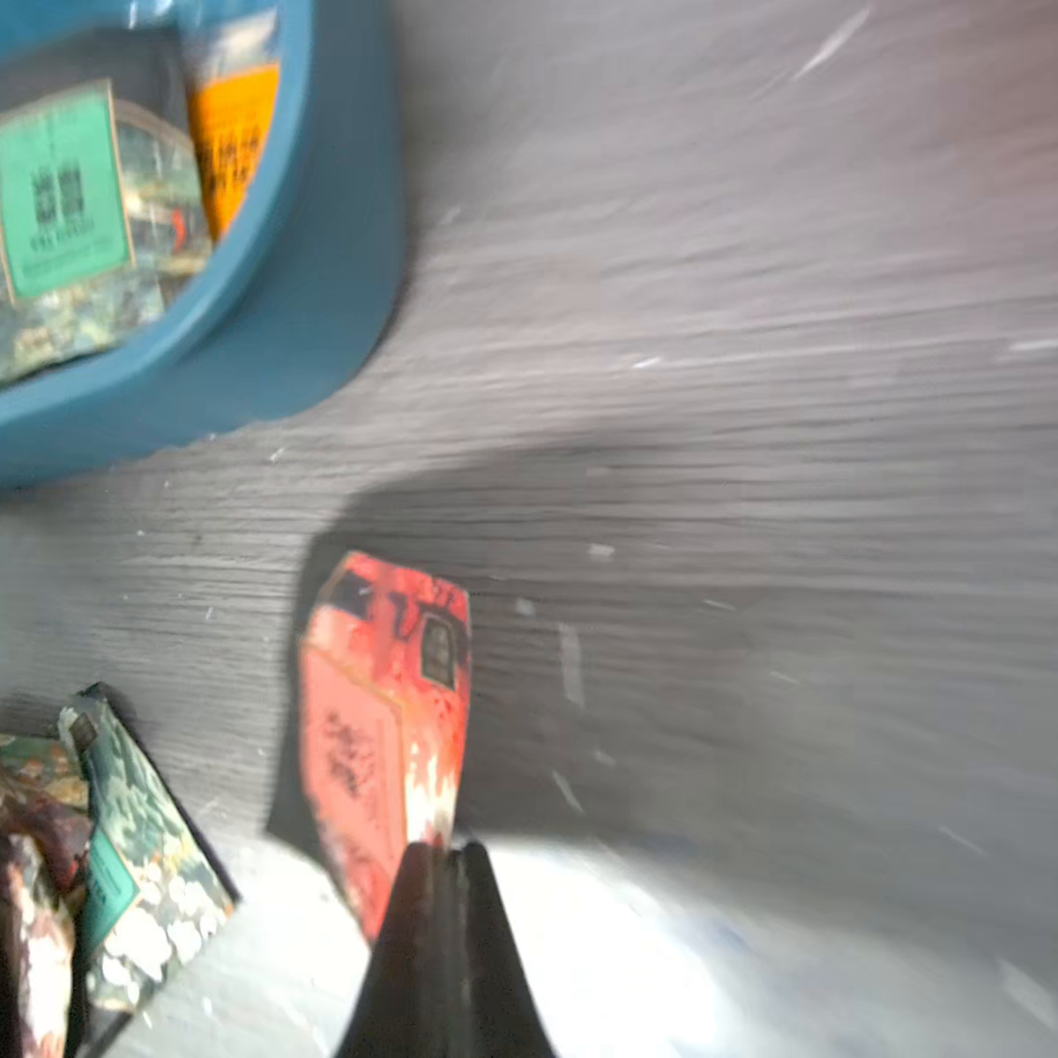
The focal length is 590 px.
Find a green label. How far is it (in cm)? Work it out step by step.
Location: (55, 141)
Edges: (47, 99), (72, 282)
Span in pixels = sqrt((72 - 47)**2 + (282 - 99)**2) = 185 px
Physical span ~ 5.0 cm
Distance = focal length * physical span / span in pixels = 590 * 5.0 / 185 = 15.9 cm
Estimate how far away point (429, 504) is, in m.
0.153
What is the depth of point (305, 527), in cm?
16.6
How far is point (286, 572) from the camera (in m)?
0.167
